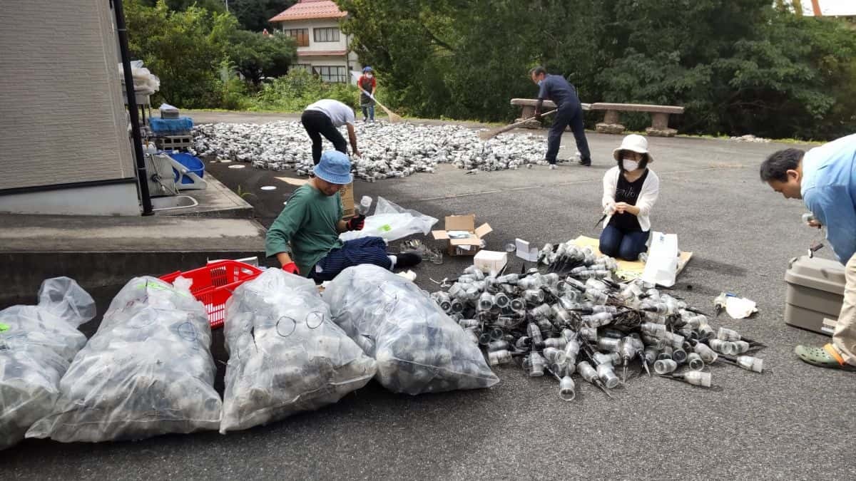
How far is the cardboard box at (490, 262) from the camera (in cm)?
521.9
